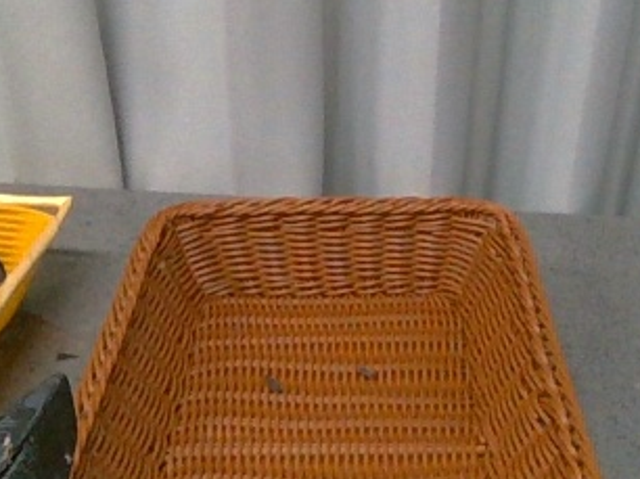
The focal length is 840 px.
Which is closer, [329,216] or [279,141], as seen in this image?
[329,216]

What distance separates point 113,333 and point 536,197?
39.8 cm

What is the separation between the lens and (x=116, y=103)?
0.692m

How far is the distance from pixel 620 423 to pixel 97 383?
0.954 ft

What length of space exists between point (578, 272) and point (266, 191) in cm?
25.9

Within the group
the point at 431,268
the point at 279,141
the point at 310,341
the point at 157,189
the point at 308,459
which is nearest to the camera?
the point at 308,459

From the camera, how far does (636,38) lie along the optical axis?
63.5 cm

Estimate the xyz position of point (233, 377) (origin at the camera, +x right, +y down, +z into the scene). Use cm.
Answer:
(-5.1, 8.1, 49.5)

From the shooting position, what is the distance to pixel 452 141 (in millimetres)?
679

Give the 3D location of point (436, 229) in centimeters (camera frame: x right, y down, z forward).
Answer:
(7.8, -0.7, 55.9)

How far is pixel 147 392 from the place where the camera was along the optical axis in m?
0.452

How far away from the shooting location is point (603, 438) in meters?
0.468

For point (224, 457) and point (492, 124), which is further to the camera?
point (492, 124)

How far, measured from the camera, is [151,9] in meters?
0.635

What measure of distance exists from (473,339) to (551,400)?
10.9 centimetres

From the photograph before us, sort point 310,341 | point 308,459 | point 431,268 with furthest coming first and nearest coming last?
1. point 431,268
2. point 310,341
3. point 308,459

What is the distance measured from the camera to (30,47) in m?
0.637

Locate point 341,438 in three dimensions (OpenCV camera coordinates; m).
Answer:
(0.012, 0.107, 0.453)

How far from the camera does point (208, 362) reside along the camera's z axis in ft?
1.662

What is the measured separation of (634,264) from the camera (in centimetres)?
62.3

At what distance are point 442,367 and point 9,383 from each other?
10.37 inches

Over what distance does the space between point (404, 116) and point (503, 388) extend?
0.277m

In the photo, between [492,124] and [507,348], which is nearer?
[507,348]
